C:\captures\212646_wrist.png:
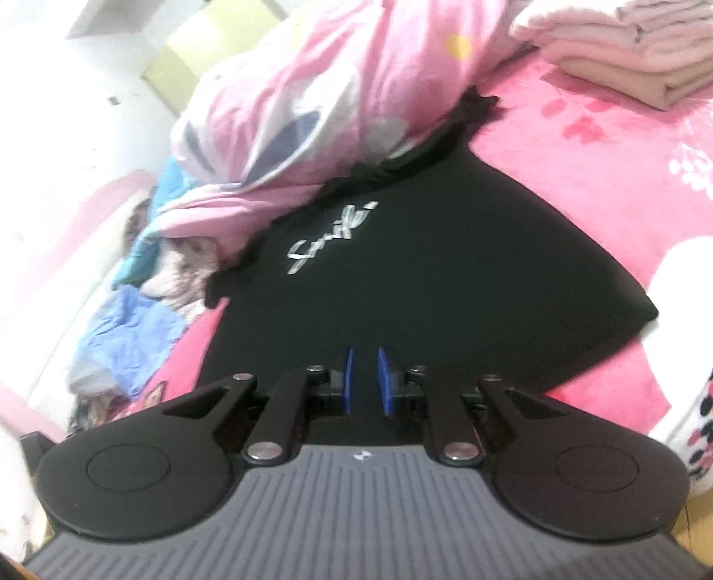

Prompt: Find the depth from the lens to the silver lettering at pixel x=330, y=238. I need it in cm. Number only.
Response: 44.0

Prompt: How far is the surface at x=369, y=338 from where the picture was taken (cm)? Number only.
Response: 26.3

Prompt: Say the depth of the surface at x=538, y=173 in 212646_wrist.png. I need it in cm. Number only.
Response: 26.3

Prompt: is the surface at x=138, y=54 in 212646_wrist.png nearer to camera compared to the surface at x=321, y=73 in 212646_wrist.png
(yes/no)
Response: No.

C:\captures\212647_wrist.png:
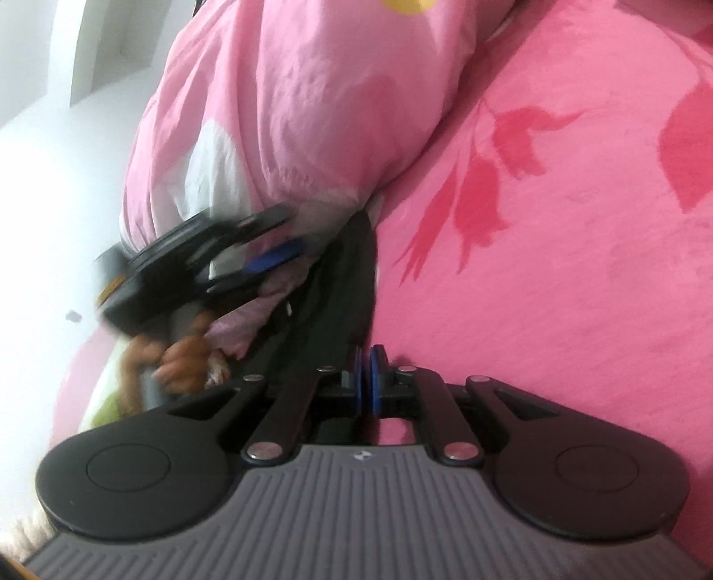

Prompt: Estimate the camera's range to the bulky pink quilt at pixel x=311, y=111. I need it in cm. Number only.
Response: 21.8

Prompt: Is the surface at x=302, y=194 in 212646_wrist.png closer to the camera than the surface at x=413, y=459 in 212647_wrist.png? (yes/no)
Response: No.

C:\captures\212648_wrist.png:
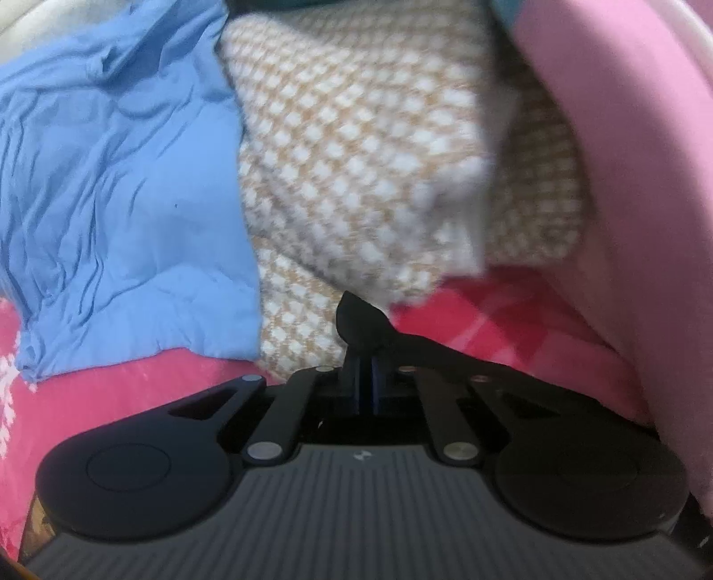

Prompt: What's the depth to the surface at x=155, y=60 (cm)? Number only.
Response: 16.7

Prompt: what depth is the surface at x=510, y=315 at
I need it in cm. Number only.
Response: 19.2

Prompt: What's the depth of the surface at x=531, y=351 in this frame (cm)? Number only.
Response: 18.1

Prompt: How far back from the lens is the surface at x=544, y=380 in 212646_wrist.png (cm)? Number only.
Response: 15.0

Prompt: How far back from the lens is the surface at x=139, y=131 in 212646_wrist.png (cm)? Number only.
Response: 164.9

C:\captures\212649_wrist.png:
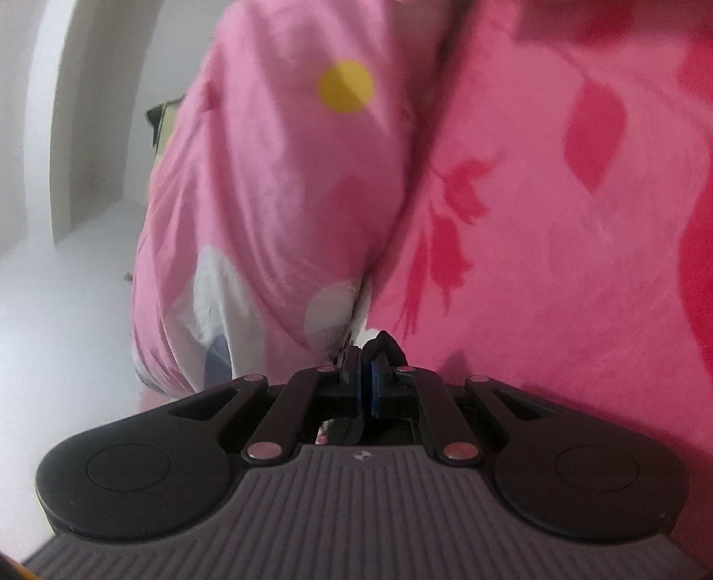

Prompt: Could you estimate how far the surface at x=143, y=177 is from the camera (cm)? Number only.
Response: 234.1

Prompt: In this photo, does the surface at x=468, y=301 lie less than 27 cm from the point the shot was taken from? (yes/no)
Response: Yes.

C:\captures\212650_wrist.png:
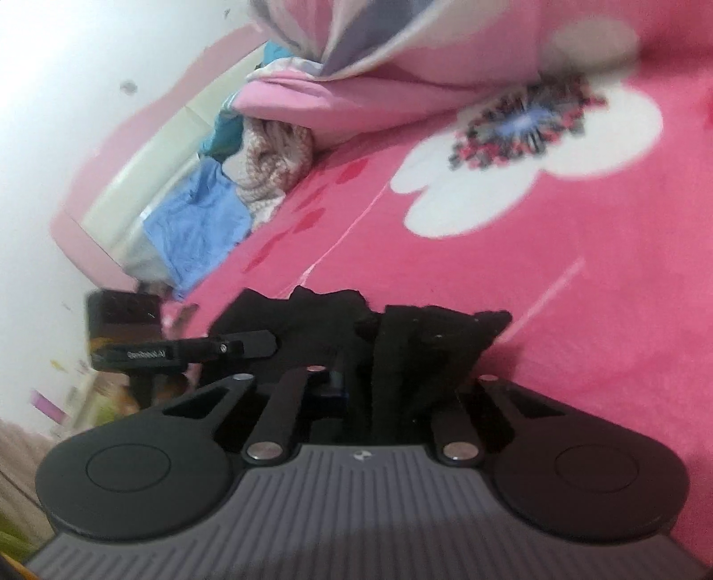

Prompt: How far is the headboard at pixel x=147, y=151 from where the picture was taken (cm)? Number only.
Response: 104.2

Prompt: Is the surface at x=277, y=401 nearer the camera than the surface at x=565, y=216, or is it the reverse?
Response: surface at x=277, y=401

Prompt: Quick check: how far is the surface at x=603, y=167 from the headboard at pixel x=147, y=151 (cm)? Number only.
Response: 139.8

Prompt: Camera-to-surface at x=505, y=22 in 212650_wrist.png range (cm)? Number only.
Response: 17.1

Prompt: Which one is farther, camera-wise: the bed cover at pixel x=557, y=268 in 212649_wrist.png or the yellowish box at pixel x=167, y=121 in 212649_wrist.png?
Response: yellowish box

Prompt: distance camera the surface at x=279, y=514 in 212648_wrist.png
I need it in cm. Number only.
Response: 4.0

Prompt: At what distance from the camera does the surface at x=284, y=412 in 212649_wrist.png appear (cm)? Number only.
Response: 7.0

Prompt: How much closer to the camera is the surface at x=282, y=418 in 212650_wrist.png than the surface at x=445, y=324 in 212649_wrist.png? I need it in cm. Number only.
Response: 13.8

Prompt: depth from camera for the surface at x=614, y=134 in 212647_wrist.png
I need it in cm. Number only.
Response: 8.8

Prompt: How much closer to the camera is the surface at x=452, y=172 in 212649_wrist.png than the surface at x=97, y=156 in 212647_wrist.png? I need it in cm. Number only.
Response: 126.8

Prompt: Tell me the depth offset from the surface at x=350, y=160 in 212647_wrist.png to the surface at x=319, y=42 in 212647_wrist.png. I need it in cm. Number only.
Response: -5.6

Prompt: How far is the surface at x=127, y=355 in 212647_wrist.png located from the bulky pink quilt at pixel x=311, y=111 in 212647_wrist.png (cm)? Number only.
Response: 25.3

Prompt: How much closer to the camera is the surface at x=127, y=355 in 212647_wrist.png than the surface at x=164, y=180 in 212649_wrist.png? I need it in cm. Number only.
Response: 13.9

